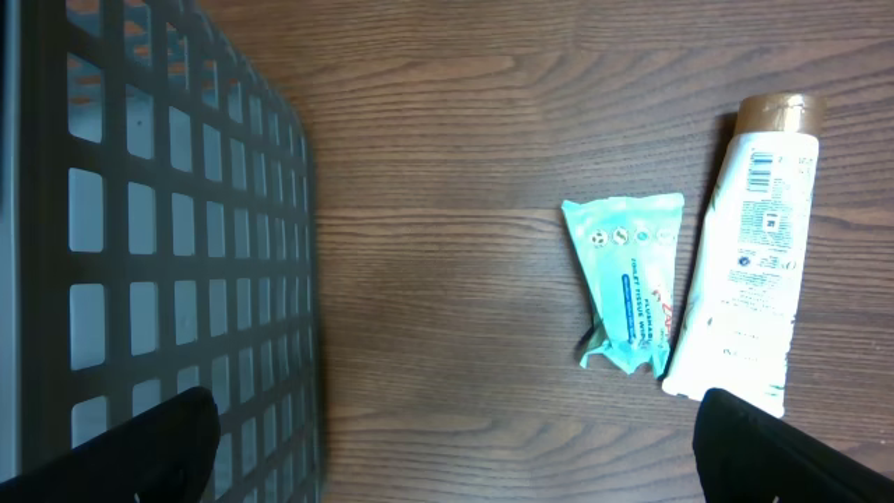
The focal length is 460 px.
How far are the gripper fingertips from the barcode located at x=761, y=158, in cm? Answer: 30.0 centimetres.
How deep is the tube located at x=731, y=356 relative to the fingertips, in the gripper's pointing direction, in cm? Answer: 17.3 centimetres.
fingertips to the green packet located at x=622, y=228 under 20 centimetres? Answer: No.
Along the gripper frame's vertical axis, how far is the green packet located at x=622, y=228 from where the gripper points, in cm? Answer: 5.1 centimetres down.
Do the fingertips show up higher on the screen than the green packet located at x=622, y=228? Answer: No.
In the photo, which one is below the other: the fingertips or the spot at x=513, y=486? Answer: The spot at x=513, y=486.
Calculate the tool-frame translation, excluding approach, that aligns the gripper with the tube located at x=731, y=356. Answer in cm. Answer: 19.2 centimetres to the right, 12.6 centimetres down.
